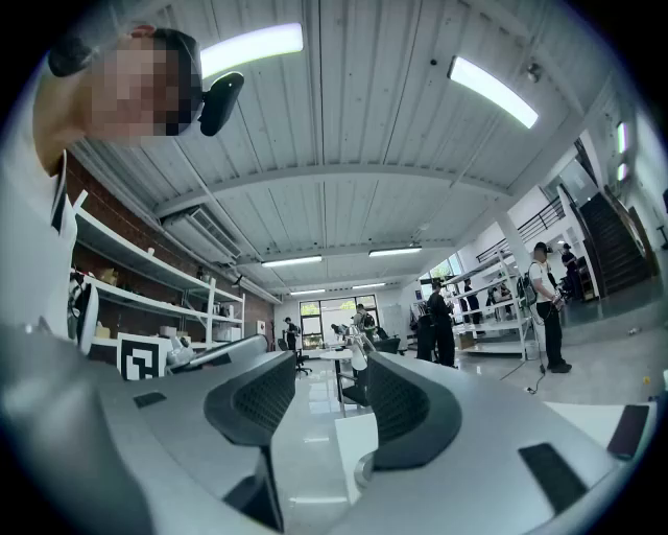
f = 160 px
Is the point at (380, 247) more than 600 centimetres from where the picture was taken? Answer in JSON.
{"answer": false}
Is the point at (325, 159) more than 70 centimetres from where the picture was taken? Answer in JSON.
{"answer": true}
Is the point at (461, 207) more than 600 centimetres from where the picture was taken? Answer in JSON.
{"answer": false}
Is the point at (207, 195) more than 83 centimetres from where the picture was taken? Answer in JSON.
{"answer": true}
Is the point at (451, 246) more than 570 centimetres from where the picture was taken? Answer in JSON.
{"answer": false}
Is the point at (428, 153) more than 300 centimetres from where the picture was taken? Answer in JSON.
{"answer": false}
